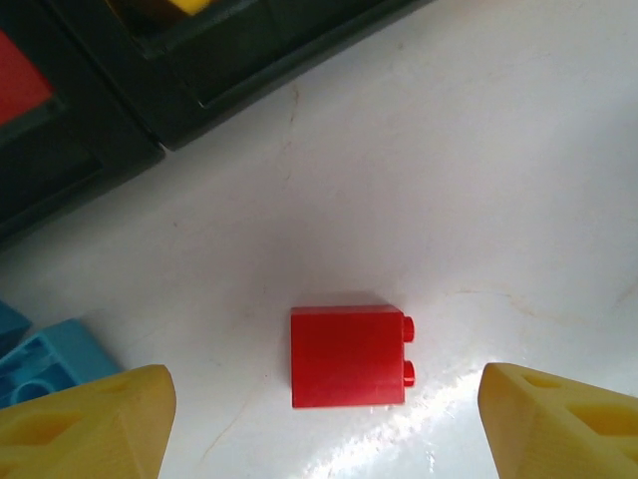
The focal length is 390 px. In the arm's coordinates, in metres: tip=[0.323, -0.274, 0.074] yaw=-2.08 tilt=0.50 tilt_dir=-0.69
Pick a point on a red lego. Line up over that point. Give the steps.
Red lego: at (349, 363)
Spot straight below the gripper: (315, 348)
Error right in the picture ≈ 0.011 m
Error up in the picture ≈ -0.005 m
Picture right, in the arm's axes = (cos(yaw), sin(yaw)) = (cos(-2.08), sin(-2.08)) = (-0.487, -0.873)
Picture up, in the arm's axes = (-sin(yaw), cos(yaw)) = (0.873, -0.487)
Move = error right × picture right + error up × picture up = 0.011 × (-0.487, -0.873) + (-0.005) × (0.873, -0.487) = (-0.010, -0.007) m
New position = tip + move = (0.323, -0.274) + (-0.010, -0.007) = (0.313, -0.281) m
Length of the move = √((-0.010)² + (-0.007)²) = 0.012 m
Lined up before moving (within 0.02 m)? 0.012 < 0.02, so yes
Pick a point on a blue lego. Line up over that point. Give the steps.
Blue lego: at (61, 358)
Spot straight below the gripper: (315, 348)
Error right in the picture ≈ -0.077 m
Error up in the picture ≈ 0.001 m
Picture right, in the arm's axes = (cos(yaw), sin(yaw)) = (cos(-2.08), sin(-2.08)) = (-0.487, -0.873)
Picture up, in the arm's axes = (-sin(yaw), cos(yaw)) = (0.873, -0.487)
Move = error right × picture right + error up × picture up = -0.077 × (-0.487, -0.873) + 0.001 × (0.873, -0.487) = (0.038, 0.067) m
New position = tip + move = (0.323, -0.274) + (0.038, 0.067) = (0.361, -0.207) m
Length of the move = √(0.038² + 0.067²) = 0.077 m
Lined up before moving (within 0.02 m)? 0.077 ≥ 0.02, so no
